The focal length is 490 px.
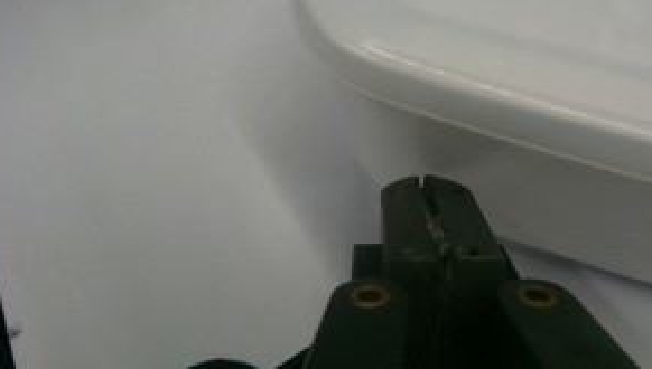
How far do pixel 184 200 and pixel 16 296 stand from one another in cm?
5.3

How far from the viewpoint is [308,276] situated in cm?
13.4

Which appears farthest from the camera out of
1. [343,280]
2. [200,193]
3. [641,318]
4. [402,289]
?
[200,193]

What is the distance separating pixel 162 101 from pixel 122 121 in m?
0.014

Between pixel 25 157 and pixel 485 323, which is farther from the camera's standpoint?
pixel 25 157

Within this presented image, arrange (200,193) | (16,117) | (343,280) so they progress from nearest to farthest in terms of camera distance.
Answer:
(343,280), (200,193), (16,117)

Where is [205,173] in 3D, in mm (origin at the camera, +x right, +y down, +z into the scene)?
(-37, -3, 155)

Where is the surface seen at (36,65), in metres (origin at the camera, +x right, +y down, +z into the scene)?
(-0.103, -0.043, 0.187)

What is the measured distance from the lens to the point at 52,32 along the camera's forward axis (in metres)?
0.195

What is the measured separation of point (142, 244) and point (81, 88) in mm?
68

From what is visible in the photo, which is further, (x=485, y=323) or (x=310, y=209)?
(x=310, y=209)

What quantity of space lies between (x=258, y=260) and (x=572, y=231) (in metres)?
0.083

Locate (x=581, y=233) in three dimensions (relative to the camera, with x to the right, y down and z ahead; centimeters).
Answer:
(5.1, 1.0, 9.1)

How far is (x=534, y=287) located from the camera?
70 mm

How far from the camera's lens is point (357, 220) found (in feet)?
0.455

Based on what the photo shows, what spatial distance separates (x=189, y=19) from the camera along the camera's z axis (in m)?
0.187

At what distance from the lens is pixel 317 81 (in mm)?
164

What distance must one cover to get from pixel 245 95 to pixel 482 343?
0.117m

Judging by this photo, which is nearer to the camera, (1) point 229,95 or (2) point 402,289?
(2) point 402,289

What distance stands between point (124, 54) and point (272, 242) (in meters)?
0.095

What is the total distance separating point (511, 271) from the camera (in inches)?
3.14

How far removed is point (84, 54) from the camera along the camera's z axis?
18.7 centimetres

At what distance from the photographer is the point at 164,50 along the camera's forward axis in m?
0.182
